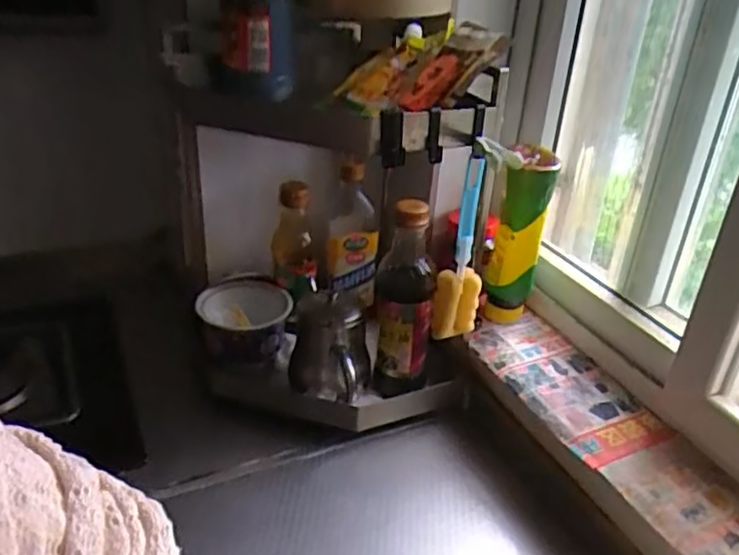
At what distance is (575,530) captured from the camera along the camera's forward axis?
78.3 cm

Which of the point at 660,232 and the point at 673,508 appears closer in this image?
the point at 673,508

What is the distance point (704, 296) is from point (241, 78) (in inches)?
22.50

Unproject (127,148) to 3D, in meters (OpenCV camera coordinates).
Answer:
(-0.400, -0.215, 1.134)

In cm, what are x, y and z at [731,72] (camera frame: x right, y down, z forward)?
(37.9, -21.5, 67.1)

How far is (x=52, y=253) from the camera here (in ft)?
4.283

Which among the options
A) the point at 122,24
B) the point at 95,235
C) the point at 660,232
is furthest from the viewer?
the point at 95,235

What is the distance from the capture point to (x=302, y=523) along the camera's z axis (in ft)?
2.475

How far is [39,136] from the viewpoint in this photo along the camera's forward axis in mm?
1246

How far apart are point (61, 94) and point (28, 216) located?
271 millimetres

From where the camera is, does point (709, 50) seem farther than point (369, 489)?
No

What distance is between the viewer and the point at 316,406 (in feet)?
2.770

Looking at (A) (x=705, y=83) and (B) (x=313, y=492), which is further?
(B) (x=313, y=492)

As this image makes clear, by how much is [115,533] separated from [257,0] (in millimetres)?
616

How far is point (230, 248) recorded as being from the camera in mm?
1252

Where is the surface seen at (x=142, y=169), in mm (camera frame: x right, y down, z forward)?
(-374, -179, 1131)

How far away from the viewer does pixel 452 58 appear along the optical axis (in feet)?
2.272

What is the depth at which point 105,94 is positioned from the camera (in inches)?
43.81

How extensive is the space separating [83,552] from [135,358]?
2.970 feet

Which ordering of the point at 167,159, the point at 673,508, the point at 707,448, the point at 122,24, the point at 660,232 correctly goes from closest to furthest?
the point at 673,508, the point at 707,448, the point at 660,232, the point at 122,24, the point at 167,159

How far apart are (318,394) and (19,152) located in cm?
81.7

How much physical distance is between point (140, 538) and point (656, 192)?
2.236 ft

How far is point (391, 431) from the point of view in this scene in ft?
2.852
